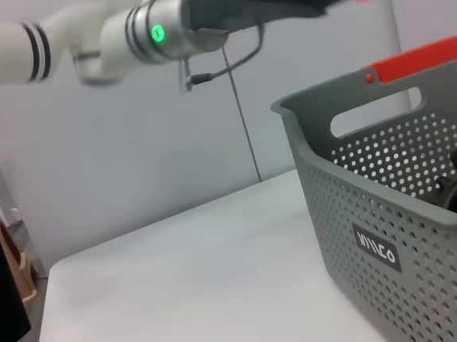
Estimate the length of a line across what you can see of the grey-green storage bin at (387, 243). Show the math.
Physical size ≈ 25.2 cm
Opposite edges: (364, 68), (364, 314)
Size in the image = 314 − 68 = 246 px
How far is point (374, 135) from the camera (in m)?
0.53
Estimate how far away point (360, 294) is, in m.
0.42
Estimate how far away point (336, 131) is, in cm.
88.0
